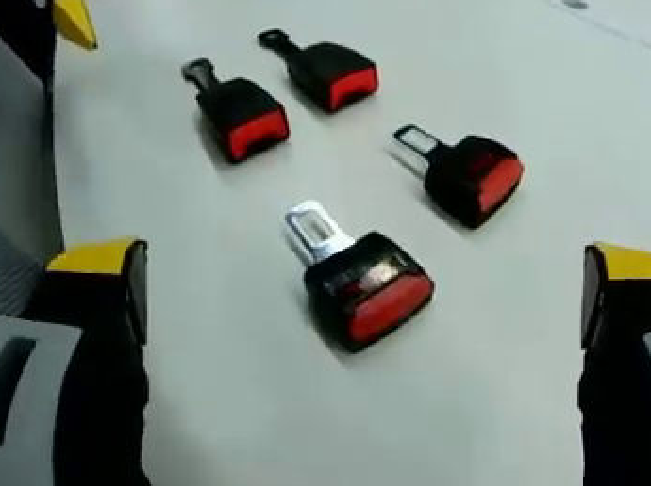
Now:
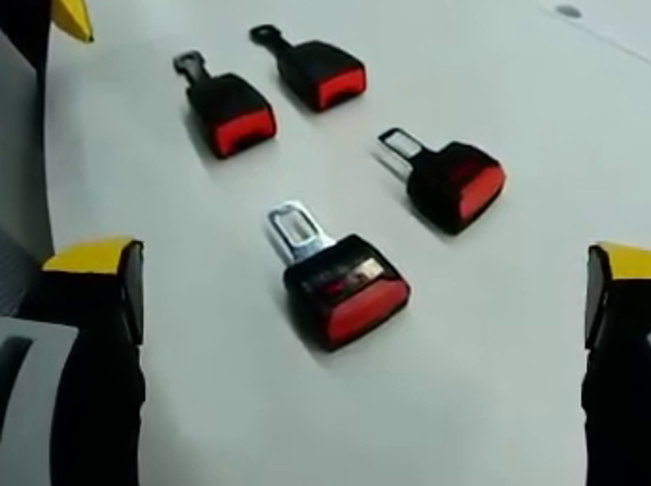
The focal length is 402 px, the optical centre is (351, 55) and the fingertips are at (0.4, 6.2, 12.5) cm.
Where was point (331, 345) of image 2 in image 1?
[354, 345]
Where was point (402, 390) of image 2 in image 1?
[427, 389]
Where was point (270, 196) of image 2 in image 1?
[286, 198]
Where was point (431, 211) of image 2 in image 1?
[450, 206]
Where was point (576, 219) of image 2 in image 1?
[591, 208]
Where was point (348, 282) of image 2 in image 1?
[370, 280]
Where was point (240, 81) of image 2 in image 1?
[250, 85]
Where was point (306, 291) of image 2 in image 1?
[328, 291]
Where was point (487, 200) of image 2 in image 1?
[506, 192]
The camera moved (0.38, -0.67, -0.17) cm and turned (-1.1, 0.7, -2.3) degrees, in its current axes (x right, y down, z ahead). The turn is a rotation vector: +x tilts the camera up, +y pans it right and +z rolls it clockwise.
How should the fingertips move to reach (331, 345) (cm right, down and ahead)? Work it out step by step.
Match in image 1: (354, 345)
Lens distortion: too large to triangulate
Estimated depth ≈ 15.4 cm
Right of the camera ≈ -1.0 cm
Down from the camera ≈ 13.8 cm
Offset = (right, down, depth) - fingertips = (-1.0, 13.8, 15.4) - (0.4, 6.2, 12.5) = (-1.4, 7.6, 2.9) cm
Between the fingers? no
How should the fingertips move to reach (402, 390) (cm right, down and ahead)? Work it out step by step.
Match in image 1: (427, 389)
Lens distortion: too large to triangulate
Estimated depth ≈ 13.7 cm
Right of the camera ≈ 2.4 cm
Down from the camera ≈ 15.6 cm
Offset = (right, down, depth) - fingertips = (2.4, 15.6, 13.7) - (0.4, 6.2, 12.5) = (2.0, 9.4, 1.2) cm
Between the fingers? no
